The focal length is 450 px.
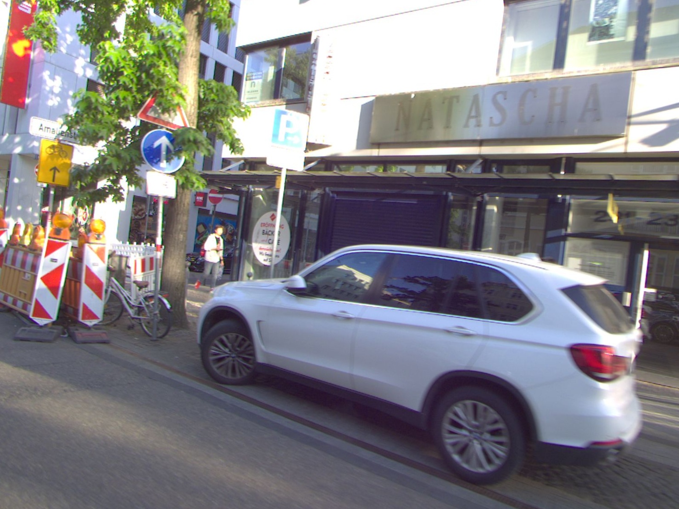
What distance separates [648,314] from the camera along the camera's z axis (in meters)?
15.7

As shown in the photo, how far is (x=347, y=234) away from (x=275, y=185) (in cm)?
209

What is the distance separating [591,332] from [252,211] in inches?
432

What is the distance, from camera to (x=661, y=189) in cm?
597

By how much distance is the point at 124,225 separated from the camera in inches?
899

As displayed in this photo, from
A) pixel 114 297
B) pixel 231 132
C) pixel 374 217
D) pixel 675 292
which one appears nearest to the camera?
pixel 114 297

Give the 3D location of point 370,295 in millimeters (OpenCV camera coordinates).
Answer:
(293, 356, 4093)

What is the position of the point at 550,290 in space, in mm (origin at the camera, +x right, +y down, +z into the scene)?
(1617, 267, 3343)

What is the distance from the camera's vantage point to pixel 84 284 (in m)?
6.50

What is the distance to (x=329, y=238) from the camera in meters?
11.2

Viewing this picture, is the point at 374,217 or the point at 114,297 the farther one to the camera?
the point at 374,217

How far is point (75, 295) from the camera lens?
6.80 metres

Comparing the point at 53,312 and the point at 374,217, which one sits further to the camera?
the point at 374,217

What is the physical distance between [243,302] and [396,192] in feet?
19.4

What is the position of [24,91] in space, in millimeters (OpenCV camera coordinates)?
(-12968, -6484, 20054)

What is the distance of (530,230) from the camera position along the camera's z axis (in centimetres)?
1176

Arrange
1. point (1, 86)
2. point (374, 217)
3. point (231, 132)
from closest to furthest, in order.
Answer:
point (231, 132), point (374, 217), point (1, 86)

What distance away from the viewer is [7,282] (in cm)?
773

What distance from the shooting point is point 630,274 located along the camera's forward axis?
728 cm

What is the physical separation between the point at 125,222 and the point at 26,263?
17.2m

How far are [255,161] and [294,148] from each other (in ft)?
16.0

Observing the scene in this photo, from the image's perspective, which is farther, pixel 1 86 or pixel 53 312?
pixel 1 86

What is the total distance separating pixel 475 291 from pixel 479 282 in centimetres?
8
